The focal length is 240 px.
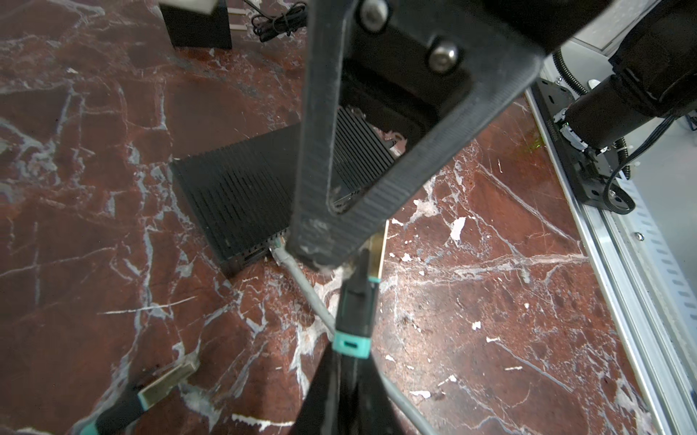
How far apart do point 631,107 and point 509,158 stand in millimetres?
127

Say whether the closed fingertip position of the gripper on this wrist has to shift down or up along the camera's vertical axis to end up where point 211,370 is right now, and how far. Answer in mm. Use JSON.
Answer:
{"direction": "down", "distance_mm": 24}

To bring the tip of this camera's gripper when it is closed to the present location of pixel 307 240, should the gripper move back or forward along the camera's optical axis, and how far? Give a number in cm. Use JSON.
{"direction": "back", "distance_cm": 2.6}

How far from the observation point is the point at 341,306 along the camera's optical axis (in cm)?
7.8

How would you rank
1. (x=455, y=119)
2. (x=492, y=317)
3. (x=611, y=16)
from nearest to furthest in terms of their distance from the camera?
(x=455, y=119) → (x=492, y=317) → (x=611, y=16)

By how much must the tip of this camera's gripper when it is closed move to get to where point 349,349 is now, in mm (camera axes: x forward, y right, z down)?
(-19, 2, -13)

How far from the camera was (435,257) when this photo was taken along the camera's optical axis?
0.20 metres

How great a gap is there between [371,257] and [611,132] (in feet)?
1.21

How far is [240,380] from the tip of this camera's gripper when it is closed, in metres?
0.07

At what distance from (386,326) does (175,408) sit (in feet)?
0.39

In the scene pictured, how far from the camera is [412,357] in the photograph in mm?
158

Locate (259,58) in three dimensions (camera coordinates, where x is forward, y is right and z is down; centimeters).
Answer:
(23.5, -8.4, -14.2)

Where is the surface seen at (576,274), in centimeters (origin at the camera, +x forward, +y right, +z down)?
(23.0, 21.6, 5.0)

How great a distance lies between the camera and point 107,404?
0.370 feet

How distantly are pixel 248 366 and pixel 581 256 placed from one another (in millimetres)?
308

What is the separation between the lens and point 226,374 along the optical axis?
0.13 meters

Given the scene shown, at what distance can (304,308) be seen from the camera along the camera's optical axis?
153 millimetres

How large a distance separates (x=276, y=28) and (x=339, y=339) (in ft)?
0.86

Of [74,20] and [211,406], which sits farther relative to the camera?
[74,20]

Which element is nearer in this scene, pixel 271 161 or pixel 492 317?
pixel 271 161

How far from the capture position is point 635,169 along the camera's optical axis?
13.42 inches

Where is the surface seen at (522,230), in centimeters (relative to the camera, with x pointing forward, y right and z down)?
(23.4, 16.9, 1.2)

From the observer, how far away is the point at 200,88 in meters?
0.20

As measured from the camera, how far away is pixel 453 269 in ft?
0.64

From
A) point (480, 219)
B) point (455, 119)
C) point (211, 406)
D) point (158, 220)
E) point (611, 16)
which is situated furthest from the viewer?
point (611, 16)

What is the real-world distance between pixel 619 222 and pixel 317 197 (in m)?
0.38
